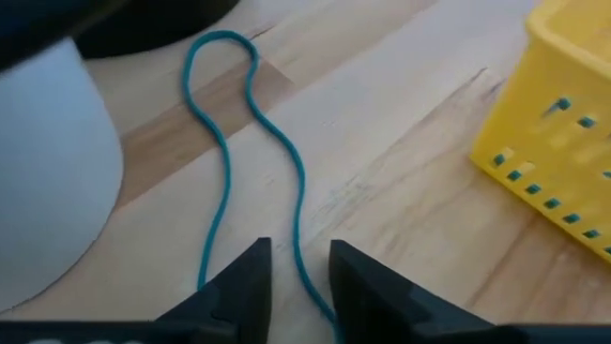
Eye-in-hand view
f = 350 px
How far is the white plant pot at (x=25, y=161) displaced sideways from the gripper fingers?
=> left by 6.4 centimeters
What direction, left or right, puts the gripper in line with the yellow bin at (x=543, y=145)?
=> right
